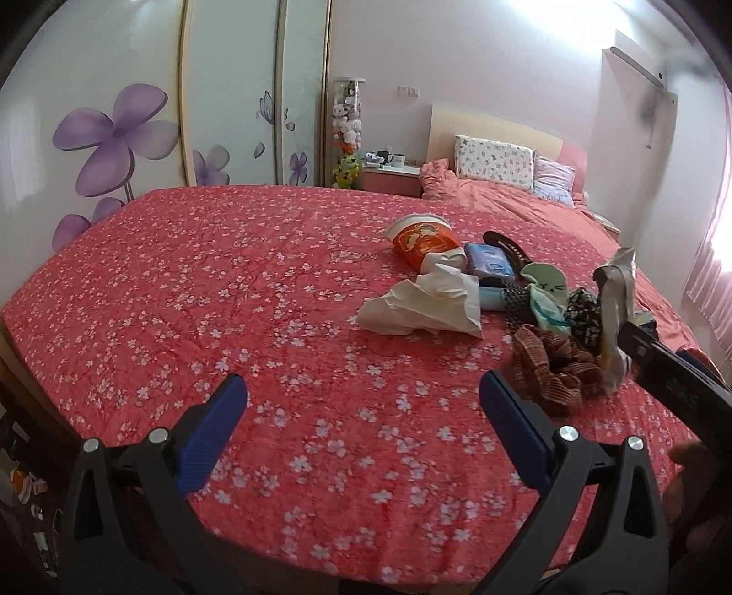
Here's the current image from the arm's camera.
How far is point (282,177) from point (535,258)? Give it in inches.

around 61.7 in

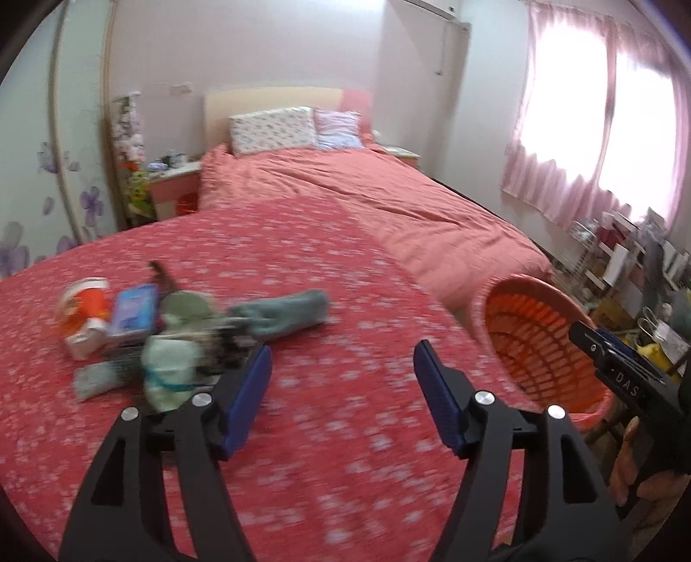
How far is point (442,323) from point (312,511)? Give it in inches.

around 8.7 in

